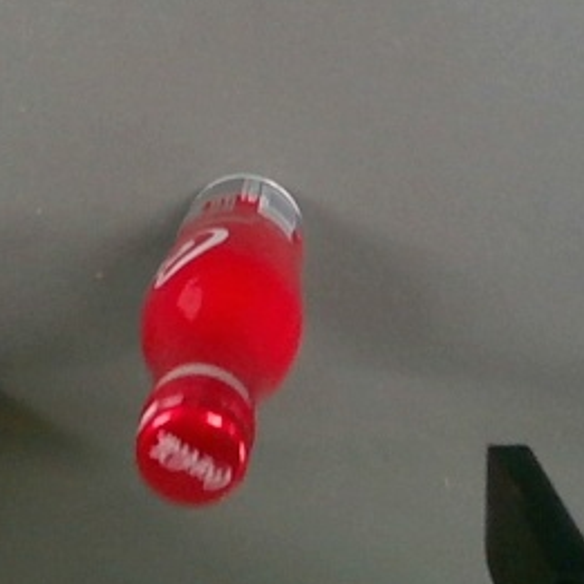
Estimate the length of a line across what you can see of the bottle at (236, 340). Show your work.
Physical size ≈ 4.8 cm
Endpoints: (141, 337), (297, 343)
Apparent size = sqrt((297 - 141)^2 + (343 - 337)^2) = 156 px
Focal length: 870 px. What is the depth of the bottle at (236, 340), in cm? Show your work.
Depth = focal length * physical size / apparent size = 870 * 4.8 / 156 = 26.8 cm
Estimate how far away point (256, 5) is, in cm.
35.8
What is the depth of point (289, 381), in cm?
39.5
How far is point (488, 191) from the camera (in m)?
0.375
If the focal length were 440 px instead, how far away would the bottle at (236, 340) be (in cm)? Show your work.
Depth = focal length * physical size / apparent size = 440 * 4.8 / 156 = 13.5 cm
